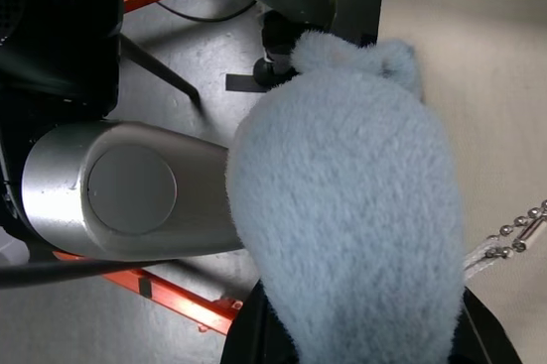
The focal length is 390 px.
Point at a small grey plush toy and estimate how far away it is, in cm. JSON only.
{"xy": [344, 198], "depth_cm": 6.0}
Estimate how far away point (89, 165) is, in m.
0.22
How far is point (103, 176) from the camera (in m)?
0.23
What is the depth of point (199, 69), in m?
1.01
